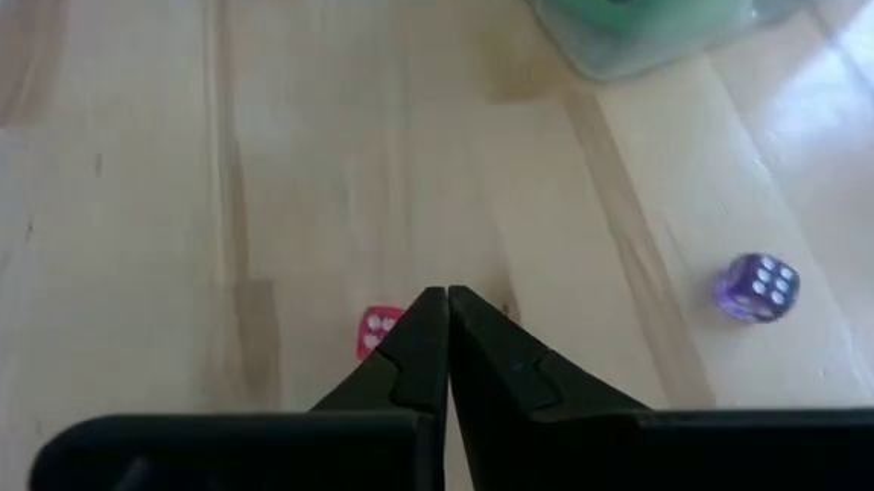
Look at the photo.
To grasp the tiny purple die at (757,286), the jaws have to slide right.
Ignoring sideways offset, the tiny red die at (379,316) is ahead of the fingertips along the gripper's axis by 18 millimetres.
In its own frame, the gripper should go toward the tiny red die at (379,316) by 18 millimetres to the left and 12 millimetres down.
To be level with the tiny purple die at (757,286), the gripper must still advance 15 millimetres.
